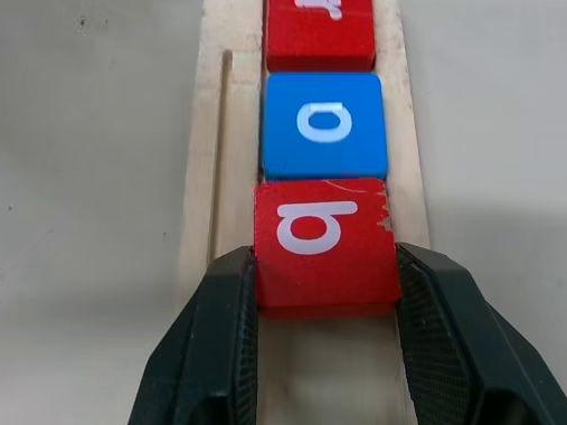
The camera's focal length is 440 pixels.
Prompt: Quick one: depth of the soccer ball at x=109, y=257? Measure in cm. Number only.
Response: not visible

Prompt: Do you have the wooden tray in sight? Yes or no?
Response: yes

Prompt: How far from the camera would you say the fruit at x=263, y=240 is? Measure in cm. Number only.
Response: not visible

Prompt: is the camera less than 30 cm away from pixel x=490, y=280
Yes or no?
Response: yes

